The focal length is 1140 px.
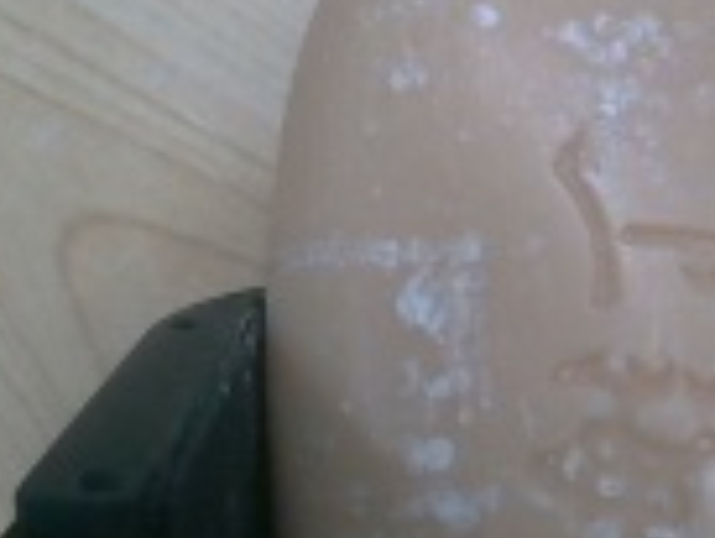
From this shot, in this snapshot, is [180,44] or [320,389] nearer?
[320,389]

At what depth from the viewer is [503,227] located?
2.79 inches

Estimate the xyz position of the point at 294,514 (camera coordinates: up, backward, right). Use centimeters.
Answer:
(-1.7, -8.0, -0.4)

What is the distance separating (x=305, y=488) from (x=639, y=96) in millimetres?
35

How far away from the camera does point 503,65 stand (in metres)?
0.07

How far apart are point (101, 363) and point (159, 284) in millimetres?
11

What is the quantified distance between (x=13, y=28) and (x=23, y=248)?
0.087 feet

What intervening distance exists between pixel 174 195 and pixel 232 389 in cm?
5.6

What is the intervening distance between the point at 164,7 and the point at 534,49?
0.246ft

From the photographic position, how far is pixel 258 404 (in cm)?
8.6

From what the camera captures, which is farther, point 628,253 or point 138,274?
point 138,274

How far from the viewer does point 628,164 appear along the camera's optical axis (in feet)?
0.23

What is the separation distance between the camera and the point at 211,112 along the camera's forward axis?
0.442 feet

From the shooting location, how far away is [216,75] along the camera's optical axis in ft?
0.45

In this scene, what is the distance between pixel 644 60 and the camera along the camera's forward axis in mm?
72

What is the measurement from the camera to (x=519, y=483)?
0.07 metres

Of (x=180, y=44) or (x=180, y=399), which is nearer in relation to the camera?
(x=180, y=399)

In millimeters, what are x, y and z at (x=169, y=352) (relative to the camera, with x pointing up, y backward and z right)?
(-6, -86, -13)

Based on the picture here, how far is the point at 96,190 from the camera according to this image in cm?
13.5

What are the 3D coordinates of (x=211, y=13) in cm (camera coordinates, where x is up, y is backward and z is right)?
(3.0, -13.7, -1.6)
